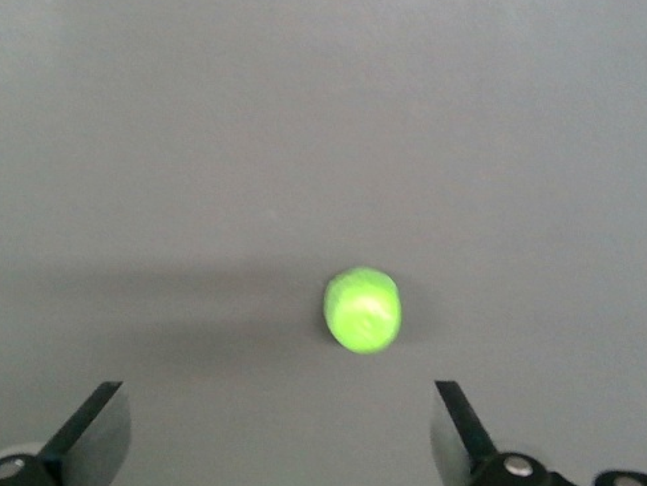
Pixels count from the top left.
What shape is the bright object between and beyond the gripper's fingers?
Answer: Round, like a ball
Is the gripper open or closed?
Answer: The gripper is open, with its two fingers spread wide apart.
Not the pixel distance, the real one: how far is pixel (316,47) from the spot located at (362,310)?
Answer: 24.7 cm.
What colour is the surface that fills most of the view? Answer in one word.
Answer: Grey
